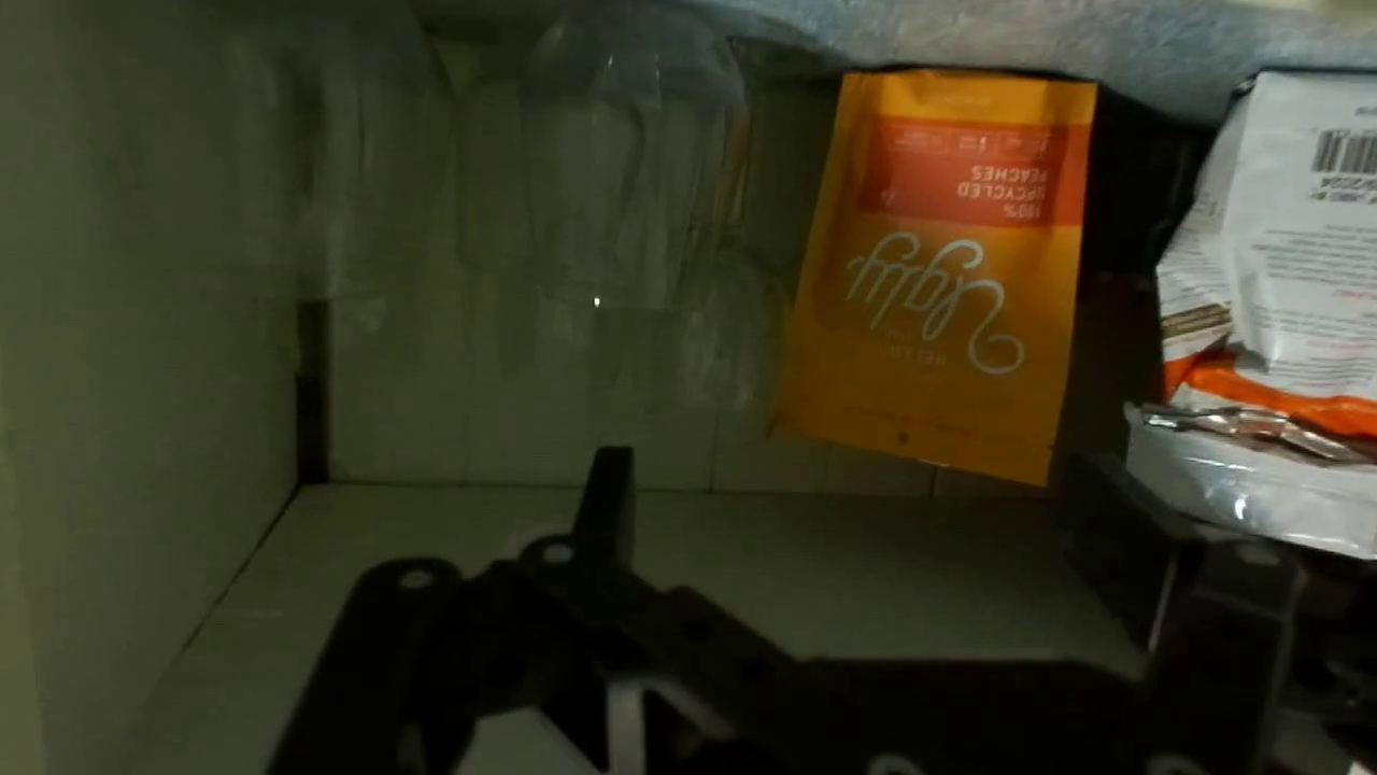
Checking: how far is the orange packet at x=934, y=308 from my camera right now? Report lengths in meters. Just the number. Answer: 0.374
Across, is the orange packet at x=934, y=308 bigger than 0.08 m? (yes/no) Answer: yes
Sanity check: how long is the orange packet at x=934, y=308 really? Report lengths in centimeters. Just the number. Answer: 17.6
